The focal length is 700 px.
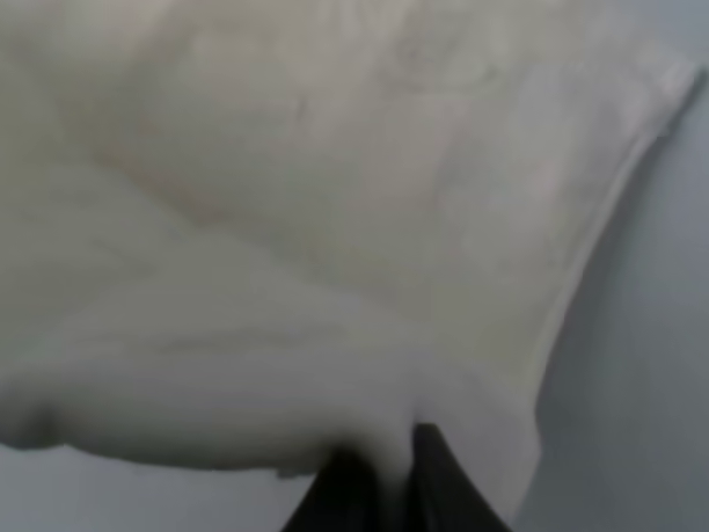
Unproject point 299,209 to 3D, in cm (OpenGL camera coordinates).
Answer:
(-1.8, 1.9, -23.1)

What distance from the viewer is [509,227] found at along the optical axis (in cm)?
23.3

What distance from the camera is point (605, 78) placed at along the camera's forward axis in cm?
23.4

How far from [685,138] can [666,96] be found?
15 millimetres

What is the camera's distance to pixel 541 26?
235mm

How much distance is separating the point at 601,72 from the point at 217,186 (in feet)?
0.43

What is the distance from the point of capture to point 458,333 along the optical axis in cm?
23.0

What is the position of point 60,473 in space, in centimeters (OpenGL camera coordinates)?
(-9.1, -6.4, -22.2)

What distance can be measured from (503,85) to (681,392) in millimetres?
117

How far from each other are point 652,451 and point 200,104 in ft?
0.61

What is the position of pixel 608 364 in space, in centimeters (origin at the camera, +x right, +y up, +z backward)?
(8.4, -3.2, -23.3)

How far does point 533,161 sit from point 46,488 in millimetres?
186

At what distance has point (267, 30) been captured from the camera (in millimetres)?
231

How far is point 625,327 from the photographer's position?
0.23 meters

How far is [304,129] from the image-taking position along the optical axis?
0.23 metres

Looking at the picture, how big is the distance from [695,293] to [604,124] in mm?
64

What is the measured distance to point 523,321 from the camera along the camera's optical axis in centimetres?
23.3

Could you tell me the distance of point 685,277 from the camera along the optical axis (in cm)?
23.4
